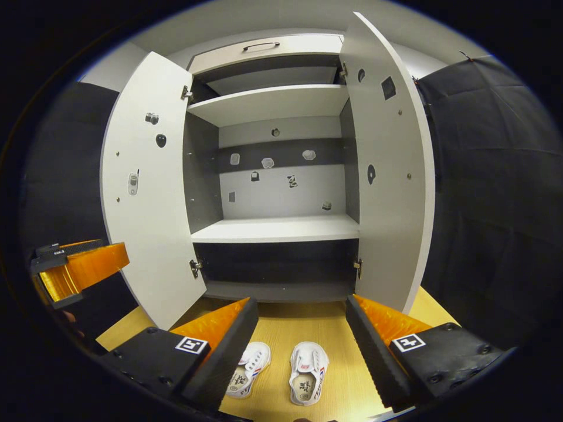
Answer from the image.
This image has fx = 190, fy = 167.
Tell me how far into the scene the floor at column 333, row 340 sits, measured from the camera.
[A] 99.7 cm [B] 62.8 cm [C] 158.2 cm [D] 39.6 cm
D
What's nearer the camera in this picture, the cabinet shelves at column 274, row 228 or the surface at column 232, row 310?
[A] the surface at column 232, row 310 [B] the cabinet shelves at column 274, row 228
A
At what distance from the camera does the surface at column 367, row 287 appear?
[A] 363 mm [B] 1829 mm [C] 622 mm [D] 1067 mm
A
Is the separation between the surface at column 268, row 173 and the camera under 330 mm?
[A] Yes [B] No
B
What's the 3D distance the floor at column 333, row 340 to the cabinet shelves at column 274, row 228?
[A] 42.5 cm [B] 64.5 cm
A
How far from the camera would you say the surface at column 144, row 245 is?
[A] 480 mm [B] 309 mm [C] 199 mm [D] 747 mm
B
